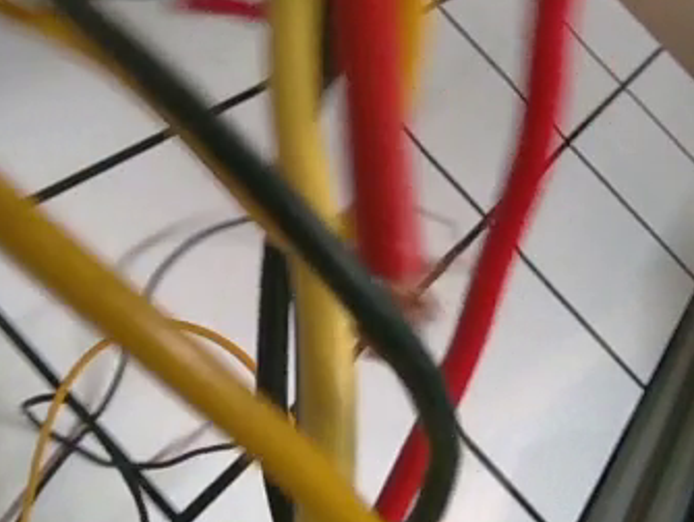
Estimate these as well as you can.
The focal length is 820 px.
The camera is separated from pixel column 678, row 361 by 14.9 in.
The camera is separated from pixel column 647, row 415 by 13.6 in.
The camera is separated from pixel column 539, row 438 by 12.0 in.
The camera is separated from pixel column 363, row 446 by 10.2 in.
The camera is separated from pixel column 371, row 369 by 10.9 in.
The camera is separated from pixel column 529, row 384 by 12.4 in.
